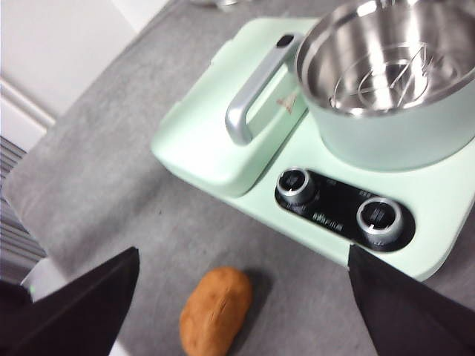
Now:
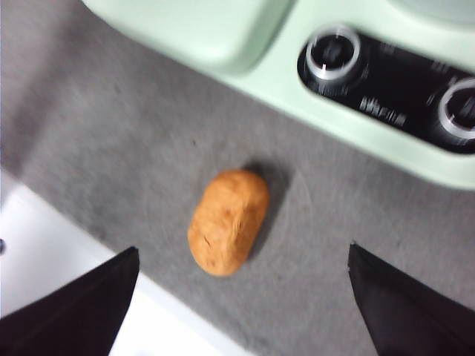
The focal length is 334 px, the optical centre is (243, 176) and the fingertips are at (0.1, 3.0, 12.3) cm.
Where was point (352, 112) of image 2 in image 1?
[308, 221]
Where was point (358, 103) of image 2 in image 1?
[311, 215]
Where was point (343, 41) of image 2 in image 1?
[298, 173]
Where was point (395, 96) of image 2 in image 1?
[335, 211]
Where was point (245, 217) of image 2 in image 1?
[226, 301]
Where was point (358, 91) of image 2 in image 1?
[312, 208]
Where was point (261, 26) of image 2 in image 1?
[251, 166]
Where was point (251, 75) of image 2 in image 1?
[244, 197]
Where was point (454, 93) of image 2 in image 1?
[365, 205]
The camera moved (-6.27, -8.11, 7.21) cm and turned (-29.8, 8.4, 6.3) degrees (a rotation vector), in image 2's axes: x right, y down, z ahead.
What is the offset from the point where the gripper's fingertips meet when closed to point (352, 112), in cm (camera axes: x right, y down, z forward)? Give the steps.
In image 1: (308, 221)
Lens distortion: small
Corrected for the turn = (308, 221) rotated by (29.8, -8.4, -6.3) degrees = (255, 36)
Parallax in x = 255 - 352 = -97 px
Pixels from centre = 255 - 243 = 12 px
Depth = (focal length × move right - pixels from centre × move ahead) / parallax = (334 × (-6.27) - 12 × 7.21) / (-97) = (-2094.18 - 86.52) / (-97) = -2180.7 / (-97) = 22.5 cm
Right of the camera = (x - centre x) × depth / focal length = (352 - 243) × 22.5 / 334 = 7.3 cm
Down from the camera = (y - centre y) × depth / focal length = (112 - 176) × 22.5 / 334 = -4.3 cm
Offset = (right, down, depth) - fingertips = (7.3, -4.3, 22.5) - (0.1, 3.0, 12.3) = (7.2, -7.3, 10.2) cm
Is that point where the fingertips would close? no
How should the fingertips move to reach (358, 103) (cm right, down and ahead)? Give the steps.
In image 1: (311, 215)
Lens distortion: small
Corrected for the turn = (311, 215) rotated by (29.8, -8.4, -6.3) degrees = (258, 29)
Parallax in x = 258 - 358 = -100 px
Pixels from centre = 258 - 243 = 15 px
Depth = (focal length × move right - pixels from centre × move ahead) / parallax = (334 × (-6.27) - 15 × 7.21) / (-100) = (-2094.18 - 108.15) / (-100) = -2202.33 / (-100) = 22.0 cm
Right of the camera = (x - centre x) × depth / focal length = (358 - 243) × 22.0 / 334 = 7.6 cm
Down from the camera = (y - centre y) × depth / focal length = (103 - 176) × 22.0 / 334 = -4.8 cm
Offset = (right, down, depth) - fingertips = (7.6, -4.8, 22.0) - (0.1, 3.0, 12.3) = (7.5, -7.8, 9.7) cm
Is that point where the fingertips would close? no
